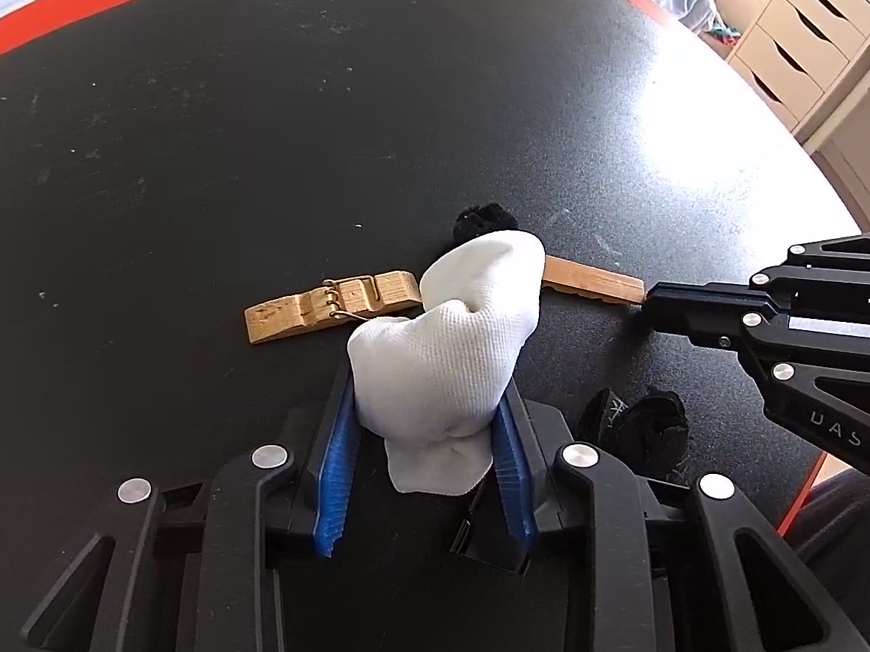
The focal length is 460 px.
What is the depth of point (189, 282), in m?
0.14
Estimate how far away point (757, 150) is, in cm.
27.1
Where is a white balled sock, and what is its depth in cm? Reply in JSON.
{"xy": [428, 377], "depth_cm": 8.9}
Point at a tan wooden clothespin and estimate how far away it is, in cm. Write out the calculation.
Pixel: (358, 297)
Edge pixels: (326, 279), (336, 324)
Apparent span = √((336 - 326)² + (324 - 279)²) = 46 px
True span ≈ 1.5 cm
Distance from the camera = focal length · true span / apparent span = 460 · 1.5 / 46 = 15.0 cm
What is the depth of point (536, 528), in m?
0.06
